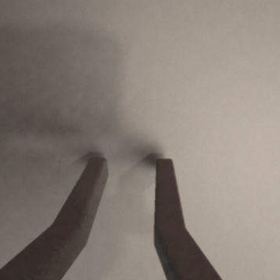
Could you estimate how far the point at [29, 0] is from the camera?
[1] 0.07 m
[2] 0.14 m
[1]
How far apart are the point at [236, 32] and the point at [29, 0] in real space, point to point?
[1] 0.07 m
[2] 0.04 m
[1]
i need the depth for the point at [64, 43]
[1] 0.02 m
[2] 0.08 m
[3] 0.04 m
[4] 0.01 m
[2]
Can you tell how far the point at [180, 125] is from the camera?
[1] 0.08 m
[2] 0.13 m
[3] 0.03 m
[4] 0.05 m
[1]
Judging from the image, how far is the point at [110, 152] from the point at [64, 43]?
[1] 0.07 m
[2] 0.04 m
[2]
